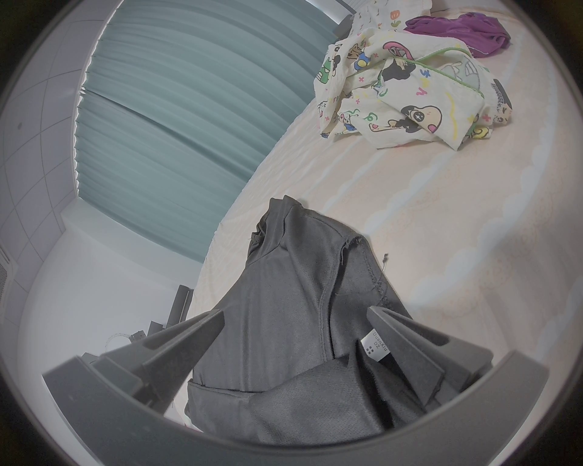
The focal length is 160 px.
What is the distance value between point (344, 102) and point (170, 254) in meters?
2.795

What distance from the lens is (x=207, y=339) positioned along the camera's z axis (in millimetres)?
67

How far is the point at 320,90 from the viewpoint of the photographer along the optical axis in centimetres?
22.0

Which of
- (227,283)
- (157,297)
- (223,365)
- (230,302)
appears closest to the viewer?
(223,365)

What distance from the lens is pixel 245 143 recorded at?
1.271 metres

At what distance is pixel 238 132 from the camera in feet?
3.911

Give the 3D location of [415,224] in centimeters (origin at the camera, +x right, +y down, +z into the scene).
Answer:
(9.9, -0.6, 10.6)

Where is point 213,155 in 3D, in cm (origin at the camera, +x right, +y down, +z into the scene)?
(-73.0, -73.1, 130.1)

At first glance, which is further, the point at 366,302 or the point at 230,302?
the point at 230,302

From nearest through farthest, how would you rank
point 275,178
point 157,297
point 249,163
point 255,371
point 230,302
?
point 255,371 < point 230,302 < point 275,178 < point 249,163 < point 157,297

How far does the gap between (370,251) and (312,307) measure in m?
0.078

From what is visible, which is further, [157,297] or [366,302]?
[157,297]

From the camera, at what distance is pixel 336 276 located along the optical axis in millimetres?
137

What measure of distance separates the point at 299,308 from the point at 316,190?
0.180 meters

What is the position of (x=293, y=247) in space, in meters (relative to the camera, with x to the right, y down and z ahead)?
(0.003, 0.018, 0.194)

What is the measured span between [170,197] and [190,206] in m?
0.267

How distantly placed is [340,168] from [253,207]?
15.92 inches

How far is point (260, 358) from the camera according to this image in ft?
0.555

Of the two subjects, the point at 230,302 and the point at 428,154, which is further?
the point at 230,302

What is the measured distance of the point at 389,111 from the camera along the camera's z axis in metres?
0.131

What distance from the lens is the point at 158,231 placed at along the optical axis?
1830 mm

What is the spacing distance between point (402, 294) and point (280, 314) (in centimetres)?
14.1

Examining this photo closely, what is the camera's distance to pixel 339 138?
10.76 inches
